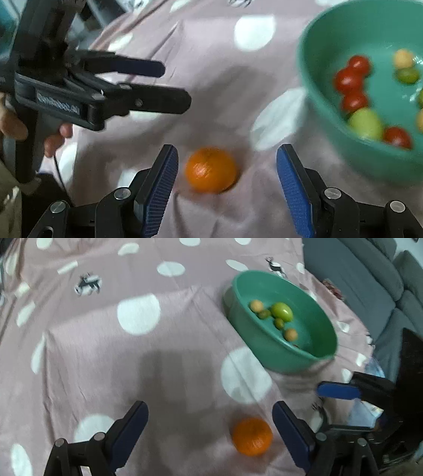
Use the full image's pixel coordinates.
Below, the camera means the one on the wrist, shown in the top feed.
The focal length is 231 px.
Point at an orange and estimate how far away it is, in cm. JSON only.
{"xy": [212, 169], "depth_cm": 17.7}
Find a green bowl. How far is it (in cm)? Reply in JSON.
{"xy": [398, 163], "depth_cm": 9.9}
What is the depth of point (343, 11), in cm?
21.9
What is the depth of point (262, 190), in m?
0.155
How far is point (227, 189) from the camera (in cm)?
18.5
